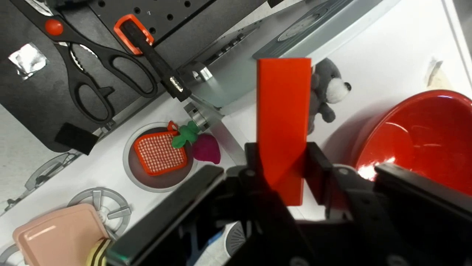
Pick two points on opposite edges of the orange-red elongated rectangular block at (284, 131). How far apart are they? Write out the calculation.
Real size ~ 2.9 cm
Endpoints: (257, 131), (307, 132)
Apparent size = sqrt((307 - 257)**2 + (132 - 131)**2) = 50 px
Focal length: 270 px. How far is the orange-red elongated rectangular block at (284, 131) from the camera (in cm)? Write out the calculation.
Depth = focal length * real size / apparent size = 270 * 2.9 / 50 = 15.7 cm
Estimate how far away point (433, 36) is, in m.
0.267
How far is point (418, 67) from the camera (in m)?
0.272
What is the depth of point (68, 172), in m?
0.565
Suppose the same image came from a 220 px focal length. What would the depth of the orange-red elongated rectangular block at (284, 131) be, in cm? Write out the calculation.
Depth = focal length * real size / apparent size = 220 * 2.9 / 50 = 12.8 cm
